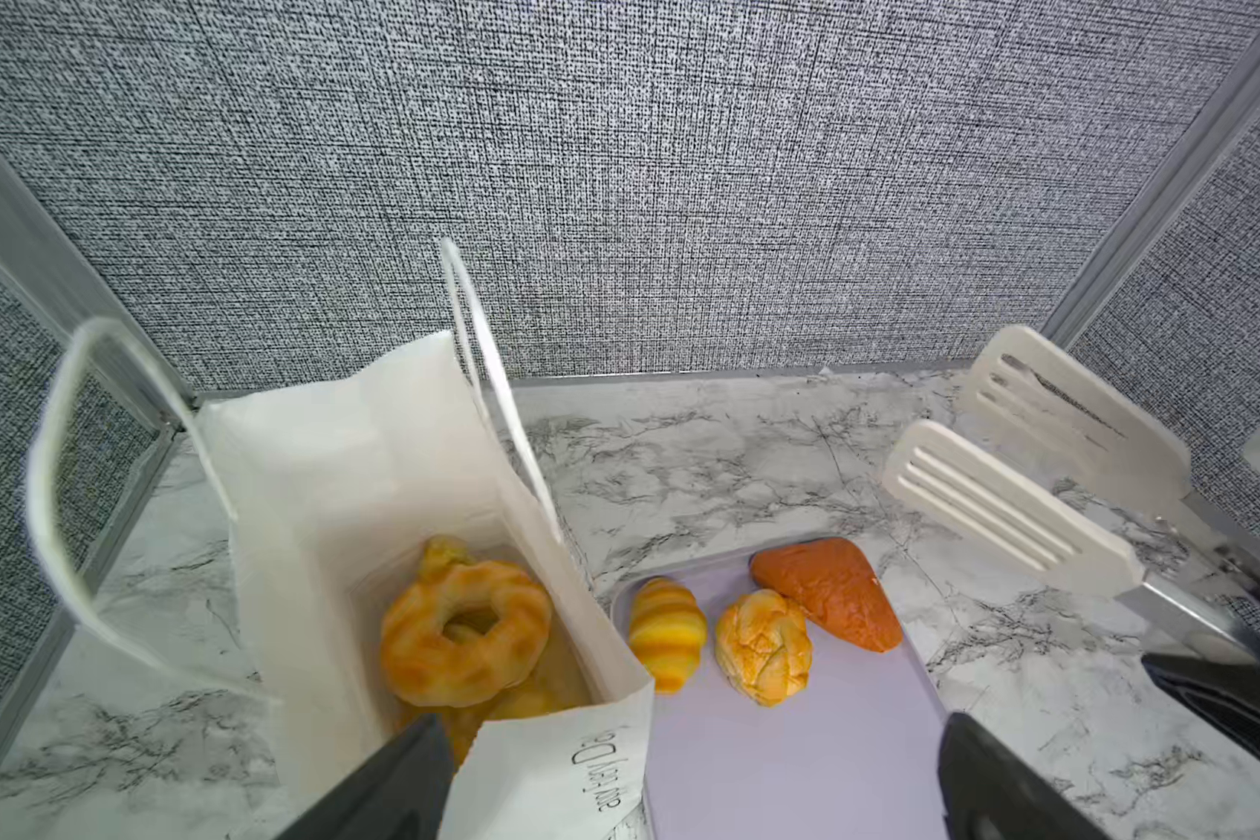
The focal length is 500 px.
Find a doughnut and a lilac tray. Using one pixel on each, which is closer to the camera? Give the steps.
Doughnut: pixel (442, 670), depth ~ 29.0 cm
Lilac tray: pixel (794, 793), depth ~ 38.8 cm
Comparison: 29.0 < 38.8
Closer: doughnut
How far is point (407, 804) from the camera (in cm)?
8.0
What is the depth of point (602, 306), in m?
0.621
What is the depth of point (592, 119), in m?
0.475
